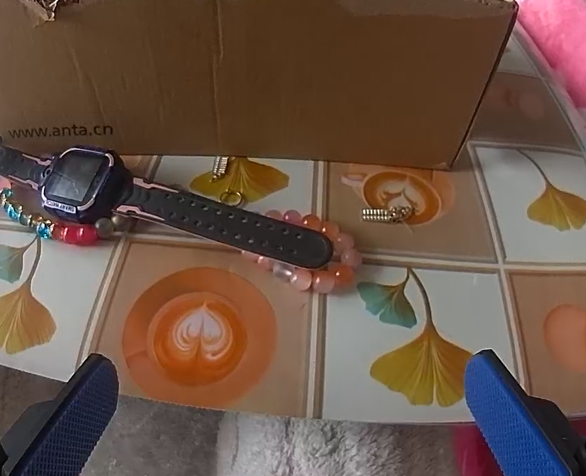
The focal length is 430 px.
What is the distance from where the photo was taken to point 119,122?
0.232 metres

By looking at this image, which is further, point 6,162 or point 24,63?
point 6,162

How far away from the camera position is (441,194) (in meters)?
0.242

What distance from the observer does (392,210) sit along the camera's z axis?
9.05 inches

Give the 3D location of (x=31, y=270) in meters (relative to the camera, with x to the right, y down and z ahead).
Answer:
(-0.137, 0.017, 0.195)

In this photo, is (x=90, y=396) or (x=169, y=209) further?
(x=169, y=209)

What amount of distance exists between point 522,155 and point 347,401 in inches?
8.27

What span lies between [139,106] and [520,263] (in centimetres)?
23.0

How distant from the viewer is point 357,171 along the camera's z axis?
25.0 cm

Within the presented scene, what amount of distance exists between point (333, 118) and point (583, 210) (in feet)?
0.600

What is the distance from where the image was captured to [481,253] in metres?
0.217

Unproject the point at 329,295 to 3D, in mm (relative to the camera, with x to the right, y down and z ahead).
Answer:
(17, 27, 199)

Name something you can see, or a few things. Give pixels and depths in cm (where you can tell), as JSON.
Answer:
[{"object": "pink bead bracelet", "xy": [330, 270]}, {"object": "open cardboard box", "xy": [226, 75], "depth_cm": 20.8}, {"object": "multicoloured bead bracelet", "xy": [51, 225]}, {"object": "patterned table", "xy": [560, 228], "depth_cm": 23.2}, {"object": "purple smartwatch", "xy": [83, 187], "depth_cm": 21.5}]

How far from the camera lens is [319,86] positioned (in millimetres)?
213

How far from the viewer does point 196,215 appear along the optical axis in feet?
0.681

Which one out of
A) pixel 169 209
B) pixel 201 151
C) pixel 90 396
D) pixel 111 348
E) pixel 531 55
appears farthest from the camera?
pixel 531 55

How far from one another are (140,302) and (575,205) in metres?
0.275

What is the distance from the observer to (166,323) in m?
0.185
